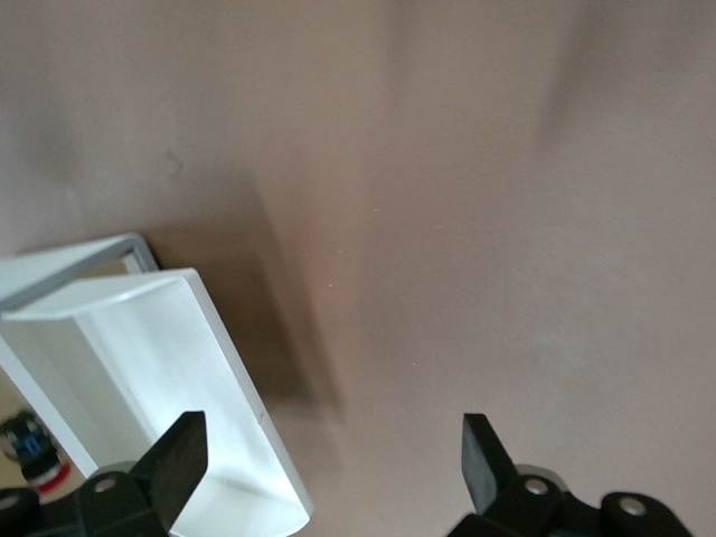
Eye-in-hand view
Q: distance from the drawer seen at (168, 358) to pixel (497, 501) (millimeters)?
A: about 351 millimeters
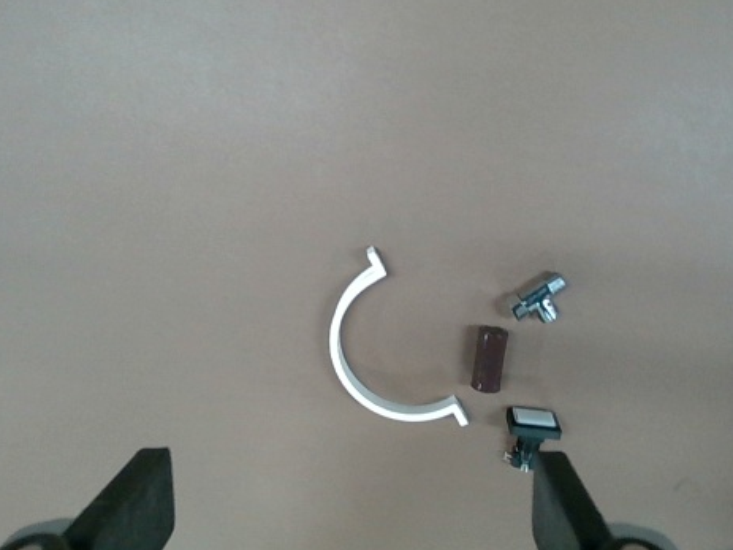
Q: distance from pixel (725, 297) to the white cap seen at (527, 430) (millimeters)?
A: about 239 millimeters
